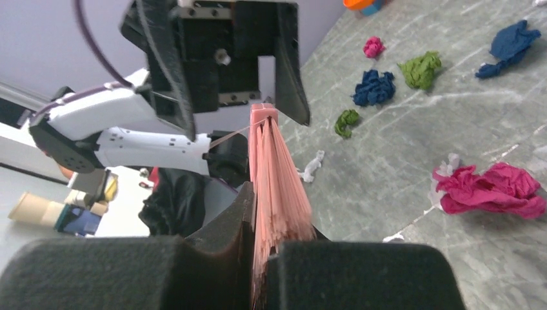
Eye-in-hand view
| camera range to the point at column 318, row 111 (millimeters) | 558 |
| measured depth of the point at column 453, row 83 (millimeters) | 336 |
| depth at the point at column 13, row 89 (millimeters) | 645 |
| distance the point at column 453, row 83 to the point at column 13, row 89 (millimeters) | 887 |
